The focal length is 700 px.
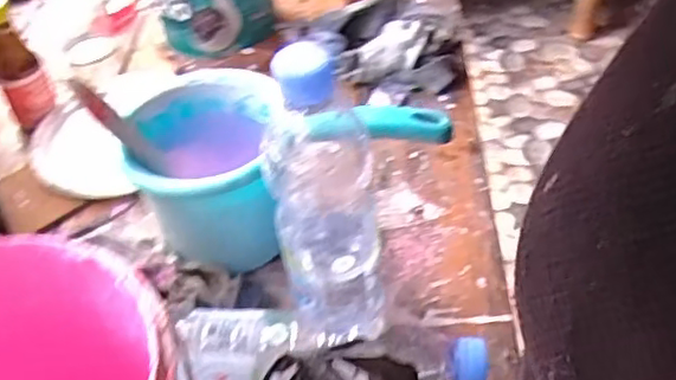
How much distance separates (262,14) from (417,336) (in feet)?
1.49

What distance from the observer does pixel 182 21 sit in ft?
2.51

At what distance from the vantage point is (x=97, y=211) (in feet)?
2.04

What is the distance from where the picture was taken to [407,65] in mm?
716

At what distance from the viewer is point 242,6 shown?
0.76m

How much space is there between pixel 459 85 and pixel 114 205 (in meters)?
0.36

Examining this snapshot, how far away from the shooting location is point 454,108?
0.71 m

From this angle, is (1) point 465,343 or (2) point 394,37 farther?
(2) point 394,37

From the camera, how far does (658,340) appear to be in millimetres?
201

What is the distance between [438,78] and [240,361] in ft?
1.28

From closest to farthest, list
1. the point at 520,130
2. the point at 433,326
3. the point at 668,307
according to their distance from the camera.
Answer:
the point at 668,307, the point at 433,326, the point at 520,130

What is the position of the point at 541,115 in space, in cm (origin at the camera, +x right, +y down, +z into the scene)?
(50.1, -18.4, 177.0)

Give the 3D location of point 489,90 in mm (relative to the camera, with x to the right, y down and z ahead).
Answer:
(395, -261, 1872)

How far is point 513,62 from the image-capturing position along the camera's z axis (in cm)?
195.8

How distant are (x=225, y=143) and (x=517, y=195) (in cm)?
114.7

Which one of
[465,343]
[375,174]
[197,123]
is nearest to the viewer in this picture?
[465,343]

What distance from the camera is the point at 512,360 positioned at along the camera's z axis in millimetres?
497

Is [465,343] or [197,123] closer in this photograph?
[465,343]

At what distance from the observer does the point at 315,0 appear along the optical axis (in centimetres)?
89.1

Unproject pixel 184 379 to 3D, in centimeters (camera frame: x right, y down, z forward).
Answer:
(-7.6, 9.4, 33.9)

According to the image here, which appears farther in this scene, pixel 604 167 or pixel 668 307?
pixel 604 167

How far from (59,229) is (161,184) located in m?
0.19

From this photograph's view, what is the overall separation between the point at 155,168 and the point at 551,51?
163.7 centimetres
